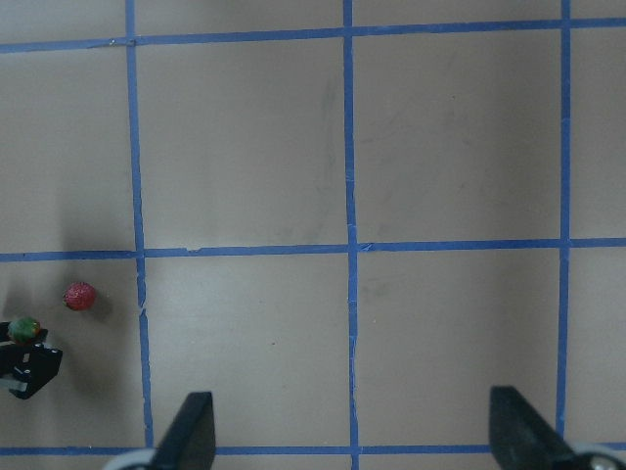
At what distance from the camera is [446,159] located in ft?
1.634

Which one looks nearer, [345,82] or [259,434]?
[345,82]

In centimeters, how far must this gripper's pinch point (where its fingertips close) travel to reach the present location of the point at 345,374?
37.5

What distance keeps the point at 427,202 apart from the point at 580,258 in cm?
18.0

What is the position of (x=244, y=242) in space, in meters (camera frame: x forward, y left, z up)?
(0.513, 0.079, -0.006)

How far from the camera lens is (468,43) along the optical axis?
1.596 ft

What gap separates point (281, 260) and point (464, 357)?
0.770 ft

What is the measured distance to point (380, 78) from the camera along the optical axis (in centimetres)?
49.3

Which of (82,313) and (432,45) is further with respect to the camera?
(82,313)

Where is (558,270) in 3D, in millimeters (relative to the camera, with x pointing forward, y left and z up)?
(504, -271, -38)

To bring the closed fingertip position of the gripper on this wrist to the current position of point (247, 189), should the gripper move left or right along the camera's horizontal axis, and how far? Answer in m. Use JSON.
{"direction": "left", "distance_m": 0.086}

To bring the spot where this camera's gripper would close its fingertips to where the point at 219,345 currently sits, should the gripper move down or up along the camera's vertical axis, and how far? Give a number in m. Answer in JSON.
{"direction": "down", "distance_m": 0.067}

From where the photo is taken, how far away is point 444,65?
0.489m

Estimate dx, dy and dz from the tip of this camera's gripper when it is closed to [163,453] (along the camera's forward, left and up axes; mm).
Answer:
(-49, 49, 4)

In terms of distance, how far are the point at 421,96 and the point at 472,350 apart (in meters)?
0.288

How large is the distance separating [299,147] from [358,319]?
0.670 ft

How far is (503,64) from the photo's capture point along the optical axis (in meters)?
0.487

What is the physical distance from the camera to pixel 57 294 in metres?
0.525

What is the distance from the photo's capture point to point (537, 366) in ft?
1.683

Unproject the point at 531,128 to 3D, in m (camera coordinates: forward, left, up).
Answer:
(0.492, -0.236, 0.117)

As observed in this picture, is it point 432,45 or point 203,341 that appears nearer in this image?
point 432,45

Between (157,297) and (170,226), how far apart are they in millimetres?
83

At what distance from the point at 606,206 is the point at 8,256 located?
0.679m

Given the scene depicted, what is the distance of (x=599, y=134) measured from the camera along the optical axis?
490 millimetres

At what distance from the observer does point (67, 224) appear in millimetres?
519
